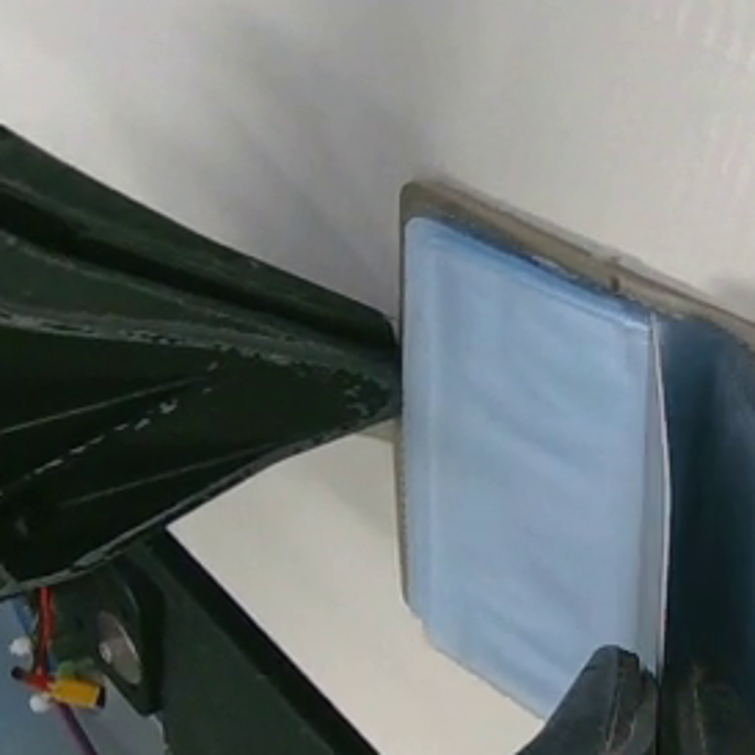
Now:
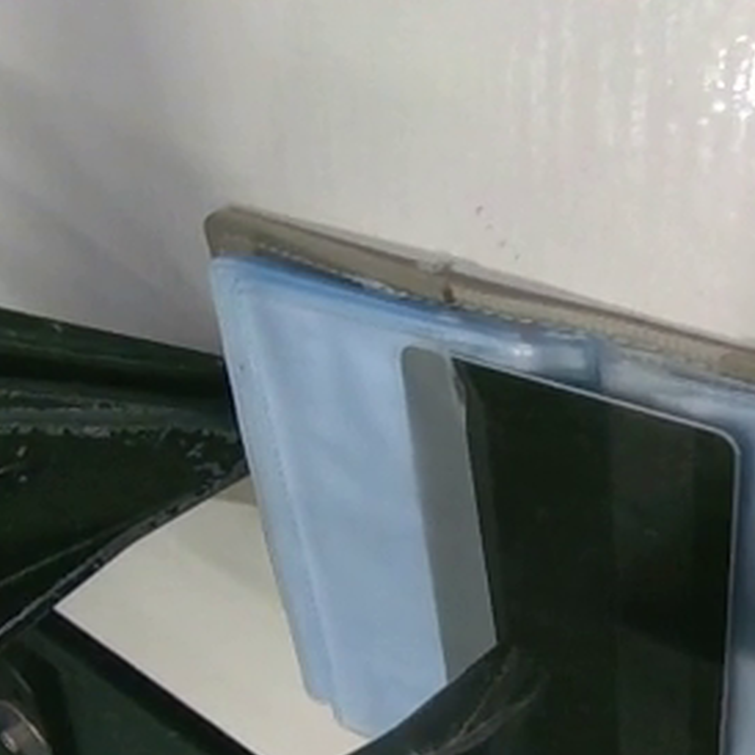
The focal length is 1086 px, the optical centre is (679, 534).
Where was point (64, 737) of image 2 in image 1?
[156, 658]
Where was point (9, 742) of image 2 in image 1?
[105, 652]
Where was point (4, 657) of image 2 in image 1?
[123, 563]
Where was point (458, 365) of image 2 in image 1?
moved
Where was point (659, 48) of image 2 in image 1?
out of view
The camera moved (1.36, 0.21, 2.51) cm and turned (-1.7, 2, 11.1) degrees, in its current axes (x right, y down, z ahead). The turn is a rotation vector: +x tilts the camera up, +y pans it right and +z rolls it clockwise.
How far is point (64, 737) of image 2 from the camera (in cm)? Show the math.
Match in image 1: (156, 658)
Lens distortion: small
With the camera's turn undone = (156, 658) rotated by (1.7, -2, -11.1) degrees = (142, 731)
Parallax in x = 142 − 64 = 78 px
Pixels from centre = 142 − 679 = -537 px
Depth = (focal length × move right − pixels from centre × move ahead) / parallax = (1086 × 1.36 − (-537) × 2.51) / 78 = (1476.96 − (-1347.87)) / 78 = 2824.83 / 78 = 36.2 cm
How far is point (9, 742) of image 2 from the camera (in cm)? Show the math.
Match in image 1: (105, 652)
Lens distortion: too large to triangulate
Estimated depth ≈ 37.9 cm
